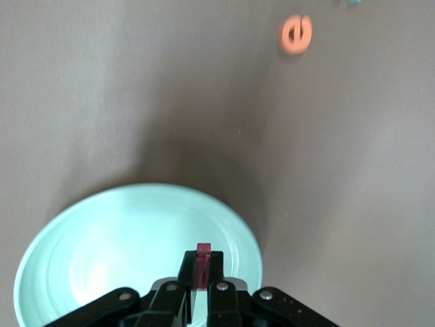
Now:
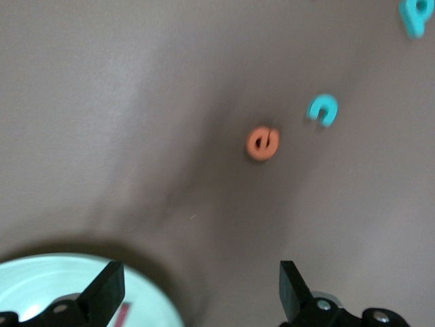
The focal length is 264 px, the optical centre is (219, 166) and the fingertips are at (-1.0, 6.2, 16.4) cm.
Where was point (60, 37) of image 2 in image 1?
out of view
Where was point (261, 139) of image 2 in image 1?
[293, 29]
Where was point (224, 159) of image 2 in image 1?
[260, 61]
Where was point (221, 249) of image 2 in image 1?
[275, 158]
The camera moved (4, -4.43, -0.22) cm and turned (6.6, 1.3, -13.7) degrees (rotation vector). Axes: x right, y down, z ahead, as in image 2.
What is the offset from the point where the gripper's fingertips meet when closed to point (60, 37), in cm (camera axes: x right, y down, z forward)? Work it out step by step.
Match in image 1: out of view, so can't triangulate
Depth ≈ 18.3 cm
Right of the camera ≈ -11.1 cm
Down from the camera ≈ -9.1 cm
From the fingertips = (right, down, depth) − fingertips = (-11.1, -9.1, 18.3) − (-1.0, 6.2, 16.4) = (-10.1, -15.3, 1.9) cm
Is that point where the fingertips would close? no
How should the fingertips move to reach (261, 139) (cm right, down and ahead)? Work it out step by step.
Match in image 1: (293, 29)
Lens distortion: small
With the camera's turn undone = (293, 29) rotated by (-6.6, -1.3, 13.7) degrees = (309, 85)
Parallax in y = 85 − 139 = -54 px
Pixels from centre = 85 − 166 = -81 px
Depth = (focal length × move down − pixels from centre × move ahead) ÷ parallax = (264 × (-4.43) − (-81) × (-0.22)) ÷ (-54) = (-1169.52 − 17.82) ÷ (-54) = -1187.34 ÷ (-54) = 22.0 cm
Right of the camera = (x − centre x) × depth ÷ focal length = (261 − 219) × 22.0 ÷ 264 = 3.5 cm
Down from the camera = (y − centre y) × depth ÷ focal length = (139 − 166) × 22.0 ÷ 264 = -2.2 cm
From the fingertips = (right, down, depth) − fingertips = (3.5, -2.2, 22.0) − (-1.0, 6.2, 16.4) = (4.5, -8.4, 5.6) cm
Is that point where the fingertips would close? no
